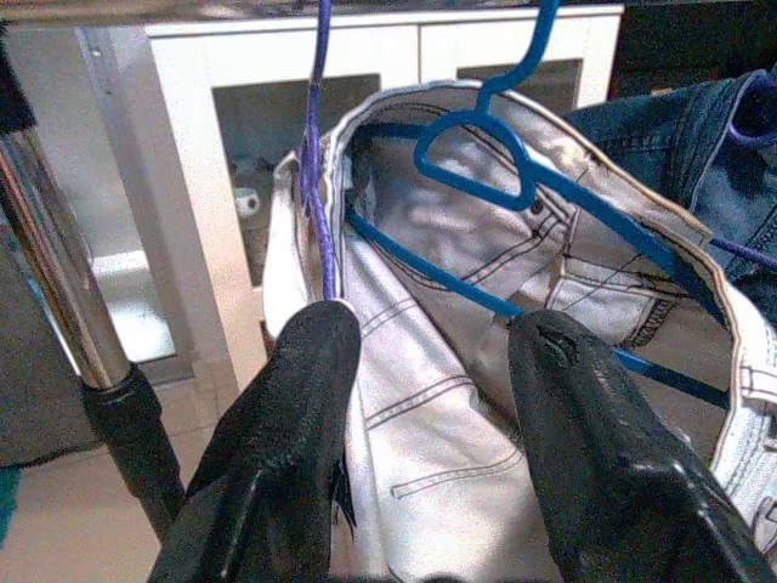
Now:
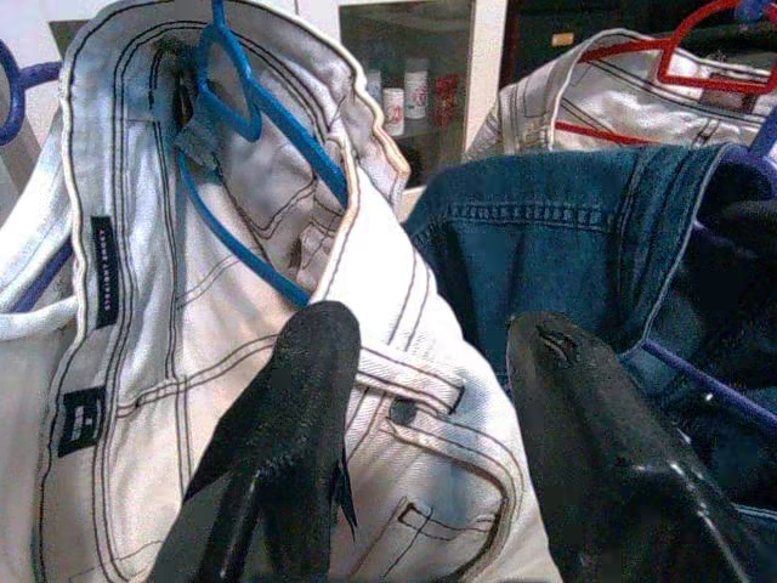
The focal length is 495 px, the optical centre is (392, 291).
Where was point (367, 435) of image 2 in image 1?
hidden
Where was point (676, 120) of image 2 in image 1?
out of view
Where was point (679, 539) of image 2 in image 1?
on the gripper
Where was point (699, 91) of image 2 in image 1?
out of view
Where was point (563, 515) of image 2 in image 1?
on the gripper
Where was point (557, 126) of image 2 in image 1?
hidden
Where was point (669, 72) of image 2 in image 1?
out of view
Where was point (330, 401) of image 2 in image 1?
on the gripper
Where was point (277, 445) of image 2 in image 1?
on the gripper
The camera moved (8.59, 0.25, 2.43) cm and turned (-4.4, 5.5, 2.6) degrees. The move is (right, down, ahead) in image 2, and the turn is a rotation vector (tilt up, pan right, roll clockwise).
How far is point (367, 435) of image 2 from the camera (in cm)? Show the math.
Match in image 1: hidden, so can't triangulate
Depth by eye ~ 13.2 cm
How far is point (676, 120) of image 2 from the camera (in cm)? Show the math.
Match in image 1: out of view, so can't triangulate
Depth by eye ~ 38.4 cm
